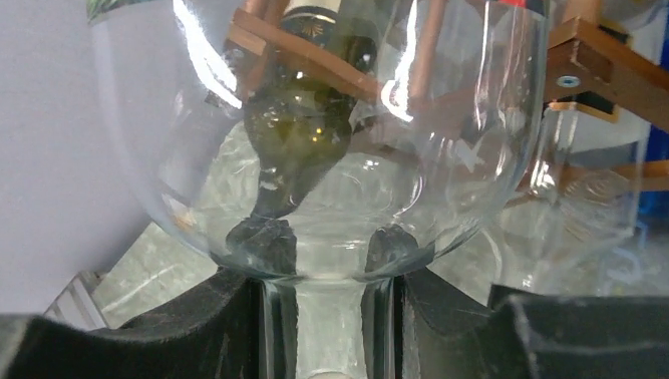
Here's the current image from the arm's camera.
From where the camera is, is point column 657, row 206 the more distant one compared to point column 189, row 341? (yes/no) -> yes
From where the camera is, is the dark green bottle @ column 306, row 121 the more distant one compared to point column 52, row 265? (yes/no) -> no
So how far away from us is point column 215, row 164 in this picture in inches? Reply in plain English. -> Its depth is about 3.0 in.
Point column 261, row 153 — depth in inches? Reply in plain English. -> It's about 2.8 in away.
